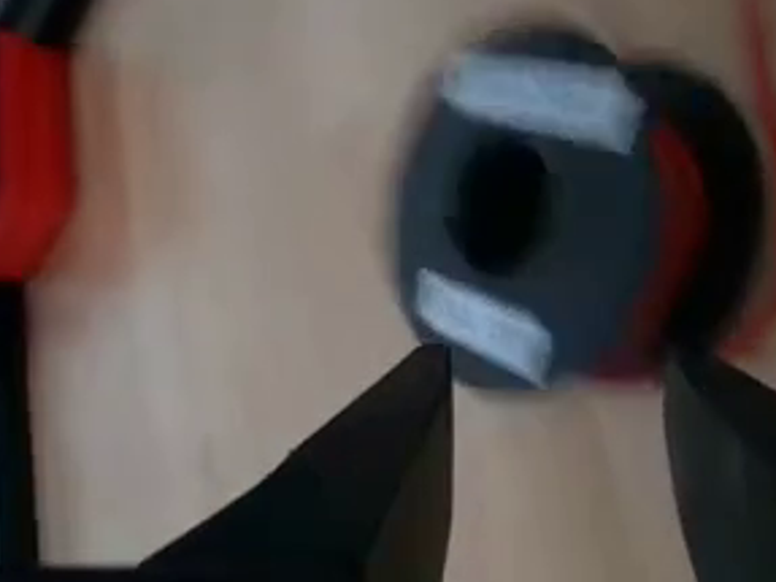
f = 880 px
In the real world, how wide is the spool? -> Looks like 0.075 meters.
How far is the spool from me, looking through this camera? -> Estimated at 0.154 meters.
